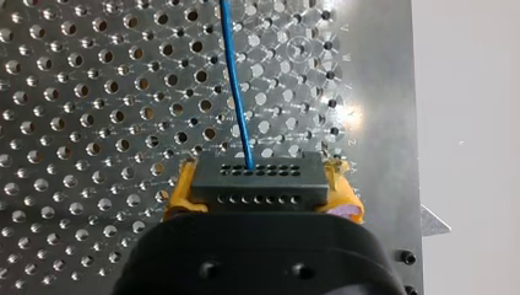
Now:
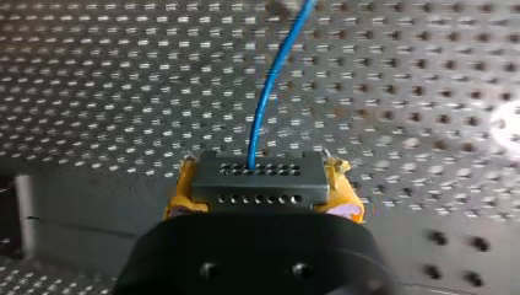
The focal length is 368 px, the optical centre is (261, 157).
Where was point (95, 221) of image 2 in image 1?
out of view
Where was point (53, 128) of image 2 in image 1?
out of view
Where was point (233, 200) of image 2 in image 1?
moved
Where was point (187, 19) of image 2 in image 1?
out of view
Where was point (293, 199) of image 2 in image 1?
moved
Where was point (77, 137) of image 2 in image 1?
out of view
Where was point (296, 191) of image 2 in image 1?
moved
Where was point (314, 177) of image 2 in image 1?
on the gripper
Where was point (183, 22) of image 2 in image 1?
out of view
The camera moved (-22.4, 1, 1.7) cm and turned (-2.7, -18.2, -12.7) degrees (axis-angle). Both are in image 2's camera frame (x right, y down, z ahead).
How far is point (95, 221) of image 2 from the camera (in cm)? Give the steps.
In image 1: out of view, so can't triangulate
Estimated depth ≈ 41.3 cm
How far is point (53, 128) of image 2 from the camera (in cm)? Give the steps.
In image 1: out of view, so can't triangulate
Estimated depth ≈ 39.9 cm
